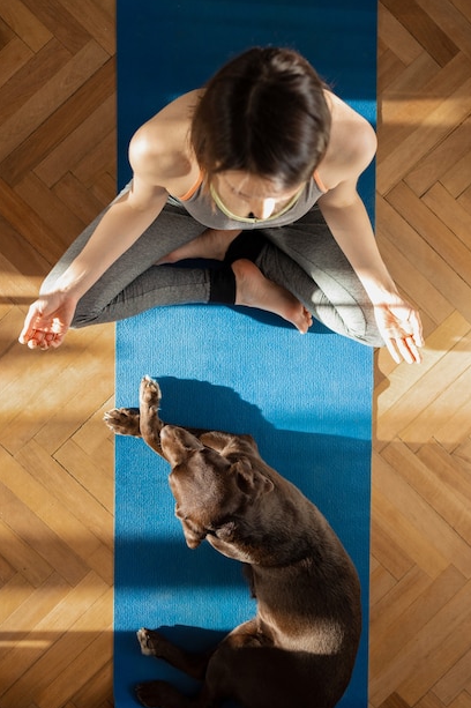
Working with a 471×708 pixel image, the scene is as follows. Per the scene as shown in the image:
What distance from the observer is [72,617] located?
2301 mm

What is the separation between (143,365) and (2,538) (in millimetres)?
766

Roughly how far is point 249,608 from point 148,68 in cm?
187

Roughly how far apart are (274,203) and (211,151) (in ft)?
0.65

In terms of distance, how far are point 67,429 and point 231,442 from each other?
62 cm

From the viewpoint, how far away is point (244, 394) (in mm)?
2316

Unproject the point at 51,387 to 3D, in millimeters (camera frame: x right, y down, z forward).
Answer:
(-633, 115, 2314)

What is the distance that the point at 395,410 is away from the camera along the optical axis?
2362mm

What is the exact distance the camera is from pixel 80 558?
231cm

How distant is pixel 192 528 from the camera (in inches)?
68.2

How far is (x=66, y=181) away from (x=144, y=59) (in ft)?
1.62

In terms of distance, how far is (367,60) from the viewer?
2342 mm

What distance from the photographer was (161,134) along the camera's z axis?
5.17ft

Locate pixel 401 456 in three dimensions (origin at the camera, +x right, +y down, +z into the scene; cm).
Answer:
(58, 36, 236)

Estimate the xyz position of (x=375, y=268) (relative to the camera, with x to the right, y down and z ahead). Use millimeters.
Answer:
(396, -241, 1903)

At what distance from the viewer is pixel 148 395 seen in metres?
2.20

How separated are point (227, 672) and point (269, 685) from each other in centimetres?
15

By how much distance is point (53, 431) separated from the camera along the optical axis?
231cm
